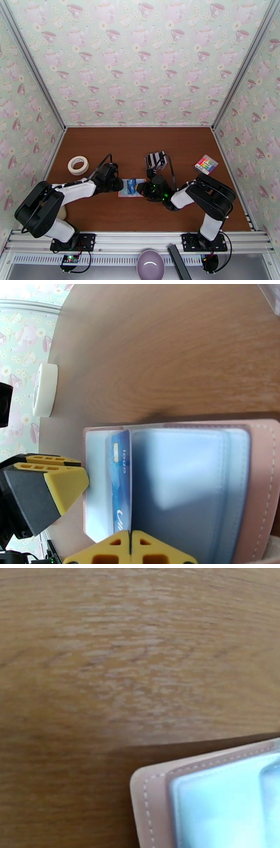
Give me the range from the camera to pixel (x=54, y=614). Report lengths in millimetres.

84 mm

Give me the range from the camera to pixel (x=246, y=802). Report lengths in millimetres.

87 mm

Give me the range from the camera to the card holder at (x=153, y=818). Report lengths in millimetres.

81 mm

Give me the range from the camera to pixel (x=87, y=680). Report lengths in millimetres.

87 mm

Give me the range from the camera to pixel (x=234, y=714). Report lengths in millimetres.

100 mm

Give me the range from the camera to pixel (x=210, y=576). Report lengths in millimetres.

99 mm

